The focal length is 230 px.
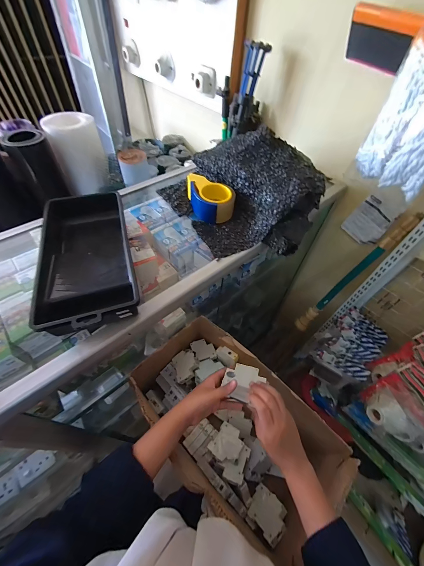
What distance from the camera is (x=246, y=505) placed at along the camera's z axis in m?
0.516

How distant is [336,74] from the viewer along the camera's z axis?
64.7 centimetres

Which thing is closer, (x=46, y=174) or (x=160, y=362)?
(x=160, y=362)

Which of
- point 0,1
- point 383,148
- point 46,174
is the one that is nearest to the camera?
point 383,148

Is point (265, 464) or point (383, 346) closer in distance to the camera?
point (265, 464)

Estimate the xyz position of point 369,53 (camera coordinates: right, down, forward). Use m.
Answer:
(0.361, -0.525, 0.527)

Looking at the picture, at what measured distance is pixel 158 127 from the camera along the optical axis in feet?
4.625

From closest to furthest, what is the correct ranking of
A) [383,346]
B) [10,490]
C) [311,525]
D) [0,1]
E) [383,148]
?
[311,525]
[383,148]
[10,490]
[383,346]
[0,1]

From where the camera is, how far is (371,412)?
0.695 metres

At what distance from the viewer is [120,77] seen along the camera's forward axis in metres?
1.289

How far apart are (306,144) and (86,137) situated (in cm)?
106.8

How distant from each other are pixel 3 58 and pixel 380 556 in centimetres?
329.2

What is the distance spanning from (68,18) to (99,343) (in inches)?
67.50

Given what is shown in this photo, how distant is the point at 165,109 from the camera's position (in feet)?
4.408

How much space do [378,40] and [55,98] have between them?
217.5 cm

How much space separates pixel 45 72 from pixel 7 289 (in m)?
2.016

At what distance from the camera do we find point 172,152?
1.188 m

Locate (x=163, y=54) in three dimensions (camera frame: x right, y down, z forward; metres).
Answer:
(-0.205, -0.965, 0.971)

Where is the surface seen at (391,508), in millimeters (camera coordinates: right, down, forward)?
(760, 957, 976)

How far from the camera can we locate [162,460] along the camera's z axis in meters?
0.363

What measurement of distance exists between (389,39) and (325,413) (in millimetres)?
1339

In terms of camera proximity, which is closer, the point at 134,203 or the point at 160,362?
the point at 160,362

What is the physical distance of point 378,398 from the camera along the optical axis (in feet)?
2.274
